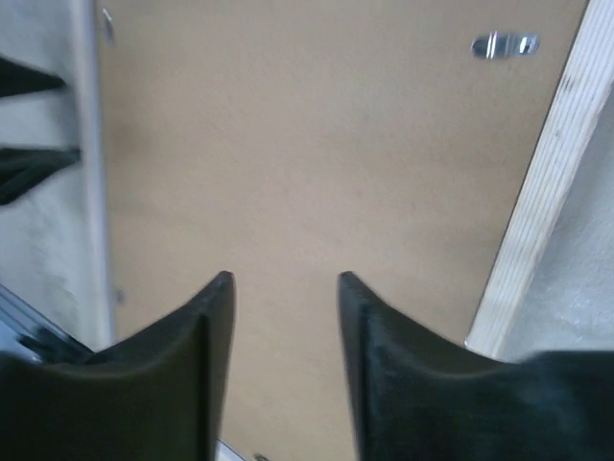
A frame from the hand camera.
Query: Say the depth of the point at (51, 236).
Result: 457 millimetres.
Query: Say the depth of the point at (35, 55).
Result: 379 millimetres.
Query: Say the depth of the point at (210, 190).
Result: 290 millimetres.
Query: Say the depth of the point at (42, 370).
Result: 36 millimetres.
Query: Say the depth of the point at (445, 314).
Result: 216 millimetres.
